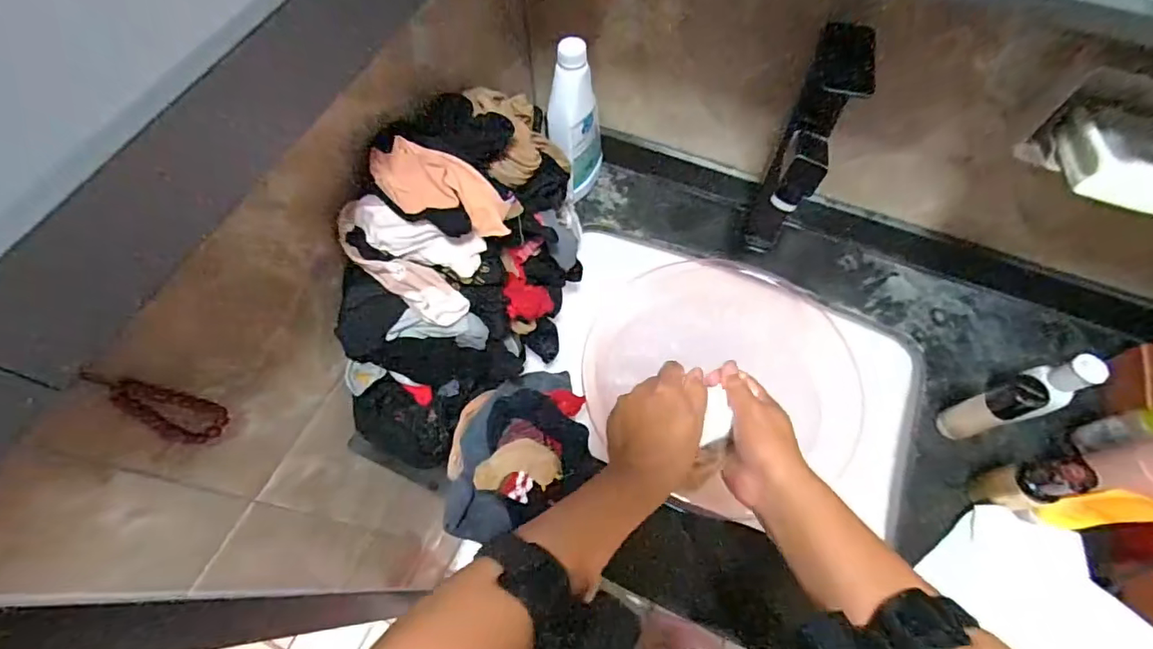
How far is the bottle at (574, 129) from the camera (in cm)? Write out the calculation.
Endpoints: (563, 37), (582, 198)
Actual size ≈ 20.1 cm
Apparent size = sqrt((582 - 563)^2 + (198 - 37)^2) = 162 px
Focal length ≈ 520 px
Depth = focal length * actual size / apparent size = 520 * 20.1 / 162 = 64.5 cm
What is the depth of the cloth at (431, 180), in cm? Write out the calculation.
Endpoints: (368, 163), (509, 214)
Actual size ≈ 12.7 cm
Apparent size = sqrt((509 - 368)^2 + (214 - 163)^2) = 150 px
Depth = focal length * actual size / apparent size = 520 * 12.7 / 150 = 44.0 cm
